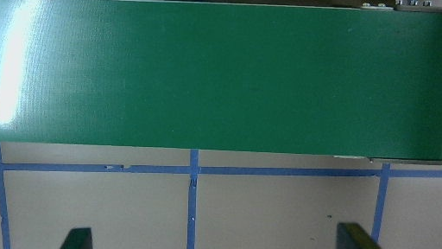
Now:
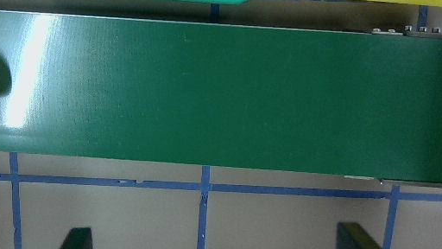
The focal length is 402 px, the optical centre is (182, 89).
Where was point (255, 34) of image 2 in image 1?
[242, 11]
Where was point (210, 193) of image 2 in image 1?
[199, 176]
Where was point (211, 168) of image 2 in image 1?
[199, 151]
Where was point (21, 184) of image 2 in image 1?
[5, 173]
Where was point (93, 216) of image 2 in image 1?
[81, 203]
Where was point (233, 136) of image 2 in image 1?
[221, 118]
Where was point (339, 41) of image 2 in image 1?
[328, 18]
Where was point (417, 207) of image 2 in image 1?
[408, 183]
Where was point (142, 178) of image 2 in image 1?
[130, 163]
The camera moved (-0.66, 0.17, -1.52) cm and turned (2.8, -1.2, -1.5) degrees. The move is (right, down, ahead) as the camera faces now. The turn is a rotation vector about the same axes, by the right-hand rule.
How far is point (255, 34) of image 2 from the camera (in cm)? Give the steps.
Match in image 1: (242, 11)
Lens distortion: small
Corrected for the turn = (242, 11) rotated by (-2.8, 1.2, 1.5) degrees = (252, 33)
Shift in x = 252 - 255 = -3 px, too small to triangulate
Depth by eye: about 40.1 cm
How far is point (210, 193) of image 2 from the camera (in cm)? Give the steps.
Match in image 1: (199, 176)
Lens distortion: small
Corrected for the turn = (199, 176) rotated by (-2.8, 1.2, 1.5) degrees = (205, 197)
Shift in x = 205 - 210 = -5 px, too small to triangulate
Depth by eye: about 51.0 cm
